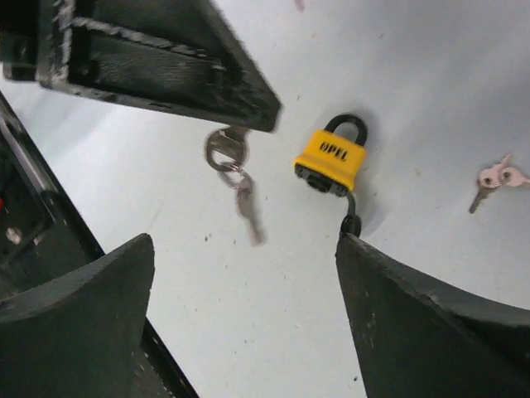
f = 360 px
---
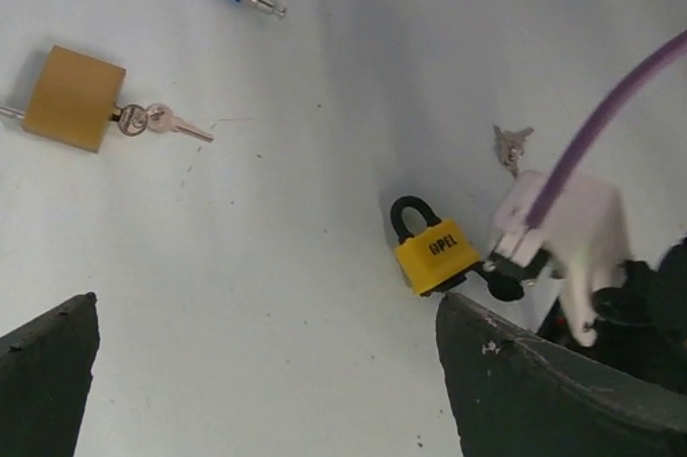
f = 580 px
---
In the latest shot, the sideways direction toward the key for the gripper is left.
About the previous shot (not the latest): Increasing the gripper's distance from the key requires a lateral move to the left.
